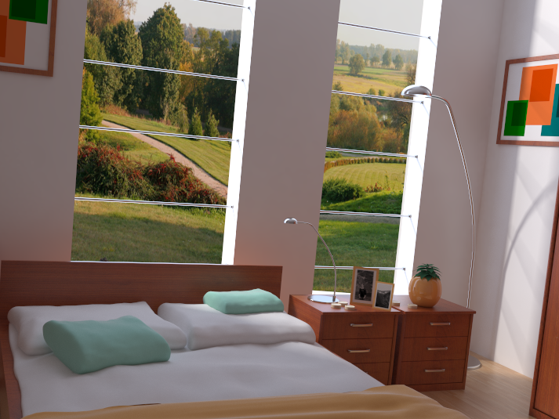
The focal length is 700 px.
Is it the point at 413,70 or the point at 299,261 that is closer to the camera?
the point at 299,261

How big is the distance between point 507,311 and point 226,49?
310cm

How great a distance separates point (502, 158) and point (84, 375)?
9.76 feet

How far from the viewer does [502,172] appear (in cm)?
437

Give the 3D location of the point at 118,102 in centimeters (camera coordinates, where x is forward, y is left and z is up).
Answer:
(557, 130, 86)

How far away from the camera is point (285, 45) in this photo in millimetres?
3861

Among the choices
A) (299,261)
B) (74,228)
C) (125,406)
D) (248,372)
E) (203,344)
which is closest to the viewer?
(125,406)

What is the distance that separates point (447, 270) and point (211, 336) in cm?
204

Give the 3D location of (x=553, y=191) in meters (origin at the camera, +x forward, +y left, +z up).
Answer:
(4.00, -1.53, 0.10)

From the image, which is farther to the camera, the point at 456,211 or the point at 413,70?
the point at 413,70

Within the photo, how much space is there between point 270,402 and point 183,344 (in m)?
0.75

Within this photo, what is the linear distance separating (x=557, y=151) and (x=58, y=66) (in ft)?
8.97

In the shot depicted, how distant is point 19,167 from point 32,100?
0.34 m

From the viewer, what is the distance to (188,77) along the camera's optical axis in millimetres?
5765

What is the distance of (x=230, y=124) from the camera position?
5913 millimetres

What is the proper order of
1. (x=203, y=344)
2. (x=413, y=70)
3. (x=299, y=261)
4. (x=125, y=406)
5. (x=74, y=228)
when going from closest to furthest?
1. (x=125, y=406)
2. (x=203, y=344)
3. (x=299, y=261)
4. (x=74, y=228)
5. (x=413, y=70)

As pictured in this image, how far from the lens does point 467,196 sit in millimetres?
4481

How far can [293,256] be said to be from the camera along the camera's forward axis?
4.03m

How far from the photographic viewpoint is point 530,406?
3445 millimetres

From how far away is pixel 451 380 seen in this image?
3707 mm

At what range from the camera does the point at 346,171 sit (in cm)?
615

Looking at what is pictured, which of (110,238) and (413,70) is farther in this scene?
(413,70)

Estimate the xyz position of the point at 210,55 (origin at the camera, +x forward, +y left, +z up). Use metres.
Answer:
(5.80, 0.58, 1.29)
